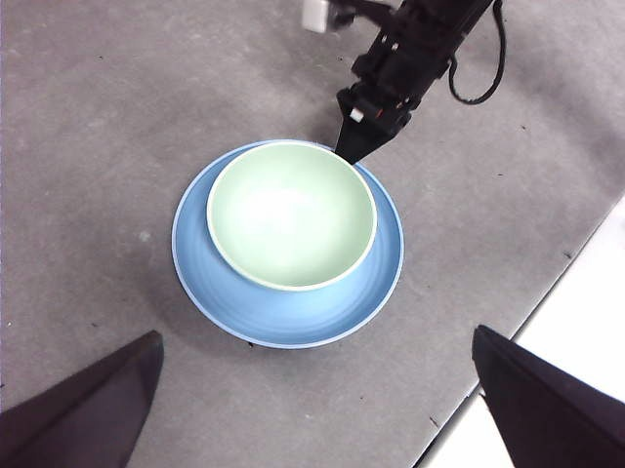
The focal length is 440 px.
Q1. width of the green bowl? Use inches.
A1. 5.5 inches

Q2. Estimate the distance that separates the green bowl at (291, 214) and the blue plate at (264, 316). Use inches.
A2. 3.9 inches

